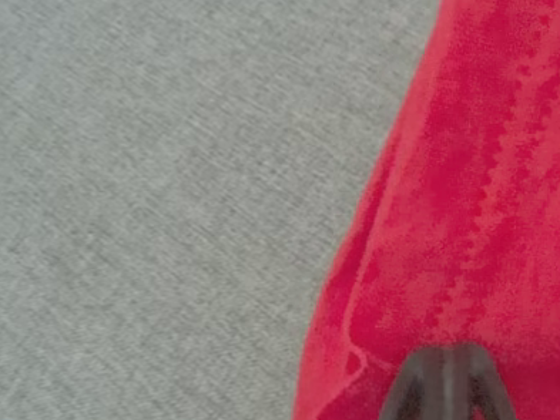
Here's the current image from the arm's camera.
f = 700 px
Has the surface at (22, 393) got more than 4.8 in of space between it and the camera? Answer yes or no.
yes
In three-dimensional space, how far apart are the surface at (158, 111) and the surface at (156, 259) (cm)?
4.0 cm
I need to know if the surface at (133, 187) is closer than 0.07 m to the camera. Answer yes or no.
no
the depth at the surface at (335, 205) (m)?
0.155 m
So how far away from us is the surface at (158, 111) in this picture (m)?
0.192 m
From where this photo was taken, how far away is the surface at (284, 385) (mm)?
142 mm
